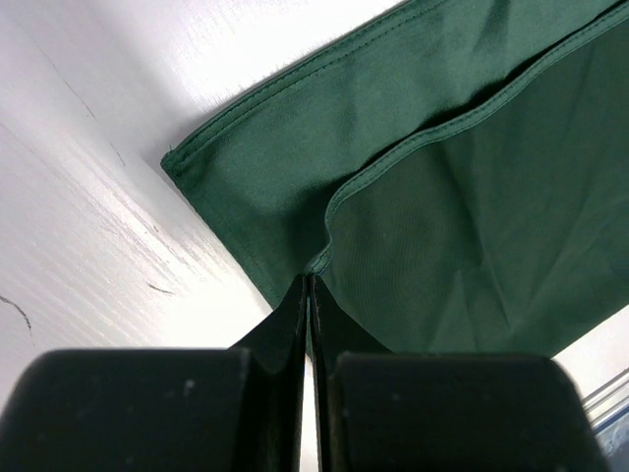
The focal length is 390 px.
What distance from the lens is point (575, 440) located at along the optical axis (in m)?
0.030

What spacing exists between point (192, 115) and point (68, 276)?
3.24 inches

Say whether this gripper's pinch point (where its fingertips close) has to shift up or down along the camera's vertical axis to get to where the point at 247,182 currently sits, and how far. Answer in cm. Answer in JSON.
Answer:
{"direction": "up", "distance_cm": 4.2}

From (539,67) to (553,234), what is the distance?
0.365ft

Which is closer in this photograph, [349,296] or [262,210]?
[262,210]

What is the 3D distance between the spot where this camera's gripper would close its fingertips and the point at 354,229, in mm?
56

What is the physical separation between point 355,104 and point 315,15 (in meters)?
0.037

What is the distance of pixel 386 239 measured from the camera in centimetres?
20.5

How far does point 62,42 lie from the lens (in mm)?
121

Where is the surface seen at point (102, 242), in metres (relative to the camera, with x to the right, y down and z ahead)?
(-0.085, 0.002, 0.153)

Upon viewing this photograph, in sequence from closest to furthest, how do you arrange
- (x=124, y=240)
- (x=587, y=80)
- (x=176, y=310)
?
(x=124, y=240)
(x=176, y=310)
(x=587, y=80)

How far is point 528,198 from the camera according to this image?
22.5 cm

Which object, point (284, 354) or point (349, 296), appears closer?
point (284, 354)

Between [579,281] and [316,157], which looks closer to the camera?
[316,157]

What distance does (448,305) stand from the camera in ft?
0.790

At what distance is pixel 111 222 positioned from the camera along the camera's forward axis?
0.151 metres

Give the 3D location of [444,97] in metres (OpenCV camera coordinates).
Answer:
(0.059, -0.064, 0.174)

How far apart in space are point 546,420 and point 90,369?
0.125 ft

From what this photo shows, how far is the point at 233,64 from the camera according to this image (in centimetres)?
14.0

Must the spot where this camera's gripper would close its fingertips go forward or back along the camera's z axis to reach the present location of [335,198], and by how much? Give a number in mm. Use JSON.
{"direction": "forward", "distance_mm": 29}

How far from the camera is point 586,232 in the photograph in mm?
255

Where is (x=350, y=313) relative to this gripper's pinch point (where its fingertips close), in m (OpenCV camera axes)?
(0.023, 0.024, 0.070)

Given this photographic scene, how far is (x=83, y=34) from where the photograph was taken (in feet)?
0.401

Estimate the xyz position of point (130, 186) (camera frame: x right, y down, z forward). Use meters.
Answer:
(-0.071, -0.020, 0.147)

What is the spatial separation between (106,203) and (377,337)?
16.5 cm

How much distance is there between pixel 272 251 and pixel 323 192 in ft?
0.119

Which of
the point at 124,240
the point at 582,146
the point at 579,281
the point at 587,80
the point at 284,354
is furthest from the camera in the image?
the point at 579,281
